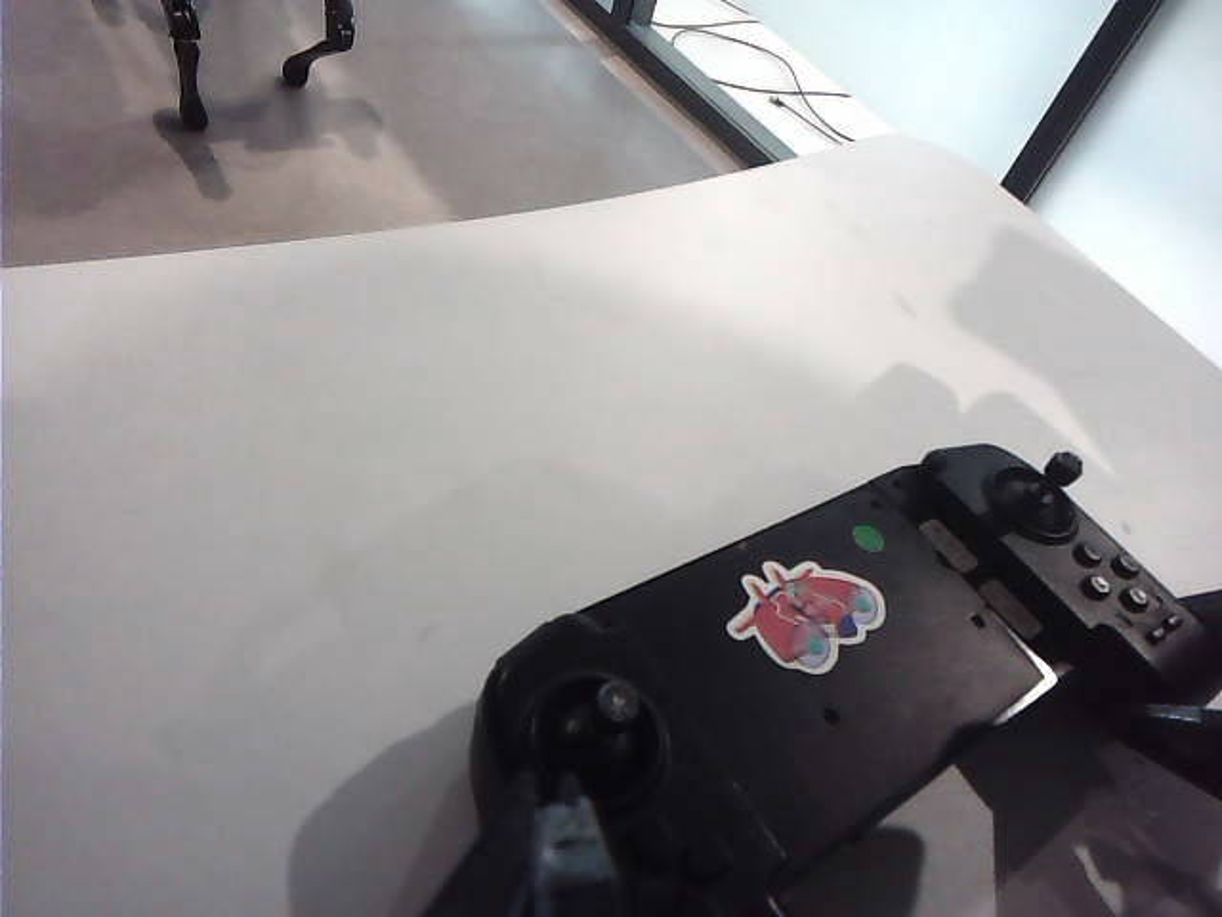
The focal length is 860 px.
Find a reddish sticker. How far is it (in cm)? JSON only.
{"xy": [804, 612], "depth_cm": 24.2}
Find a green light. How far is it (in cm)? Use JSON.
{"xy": [867, 535], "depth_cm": 26.9}
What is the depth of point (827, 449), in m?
0.34
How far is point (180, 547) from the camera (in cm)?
23.8
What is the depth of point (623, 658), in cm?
20.6
